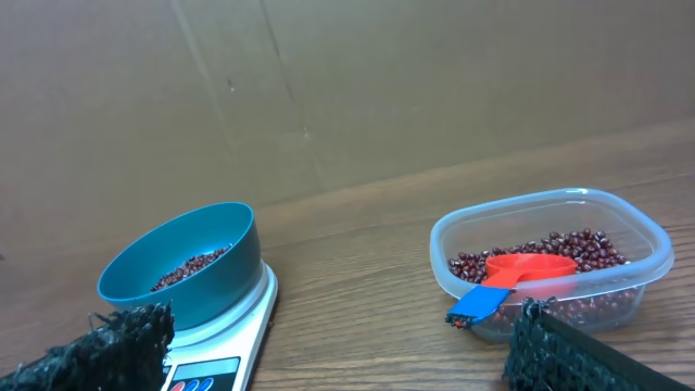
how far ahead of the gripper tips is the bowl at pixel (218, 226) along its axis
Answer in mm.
Still 316 millimetres.
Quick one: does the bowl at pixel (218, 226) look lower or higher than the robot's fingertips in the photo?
In the photo, the bowl at pixel (218, 226) appears higher than the robot's fingertips.
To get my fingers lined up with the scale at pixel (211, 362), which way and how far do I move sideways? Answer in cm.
Roughly 12.4 centimetres to the left for the scale at pixel (211, 362).
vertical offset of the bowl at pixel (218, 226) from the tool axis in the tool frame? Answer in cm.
In the gripper frame, the vertical correction needed to align with the bowl at pixel (218, 226) is 15.2 centimetres down.
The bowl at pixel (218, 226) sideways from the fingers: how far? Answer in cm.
Close to 16.2 centimetres to the left.
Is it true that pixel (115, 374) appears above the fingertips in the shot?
No.
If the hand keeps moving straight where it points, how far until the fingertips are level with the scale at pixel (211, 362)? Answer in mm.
Something like 156 millimetres.
